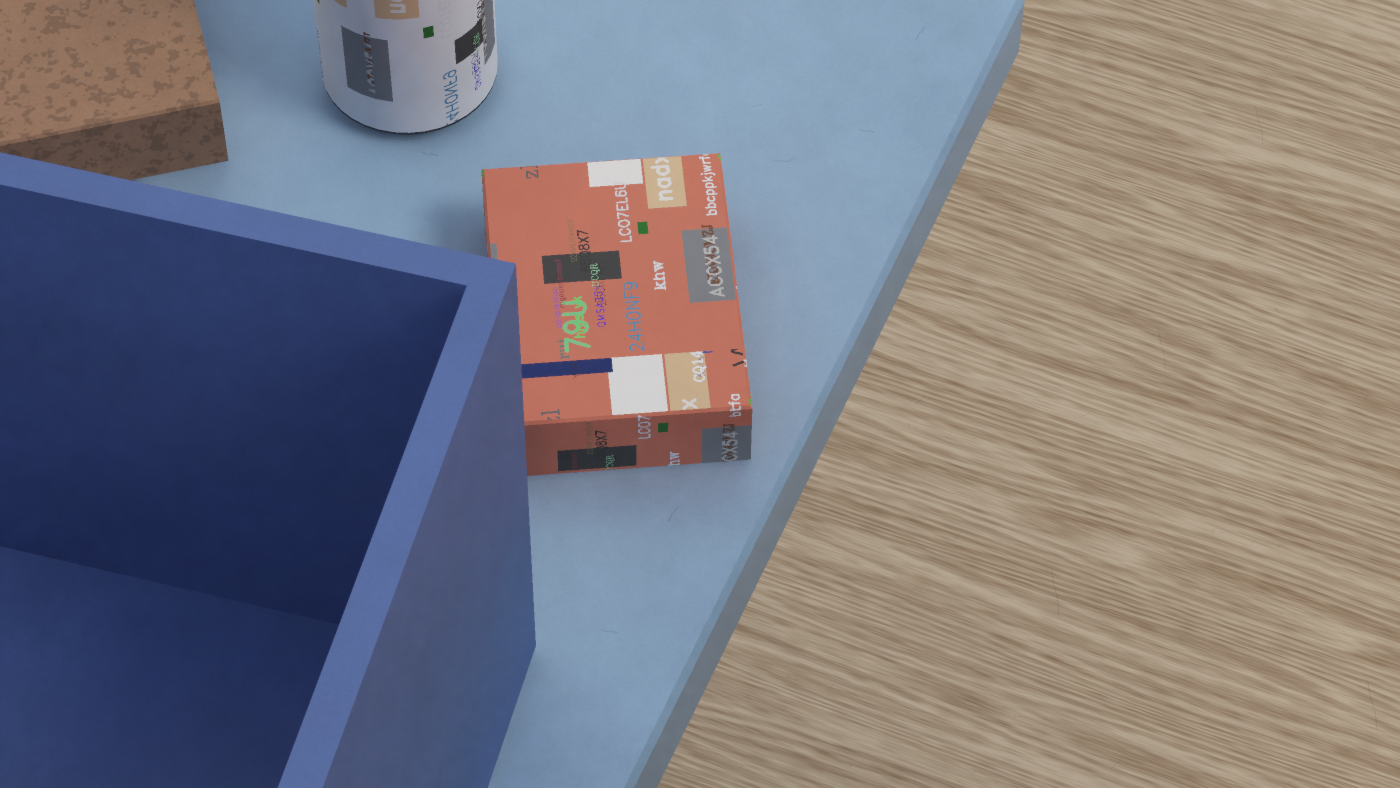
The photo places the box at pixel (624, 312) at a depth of 105.6 centimeters.
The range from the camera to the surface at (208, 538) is 100.2 centimeters.
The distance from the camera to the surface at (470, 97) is 112.0 centimeters.
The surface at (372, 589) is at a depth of 83.0 centimeters.
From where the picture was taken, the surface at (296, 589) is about 101.2 centimeters away.
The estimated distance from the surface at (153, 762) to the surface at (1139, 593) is 100.5 centimeters.
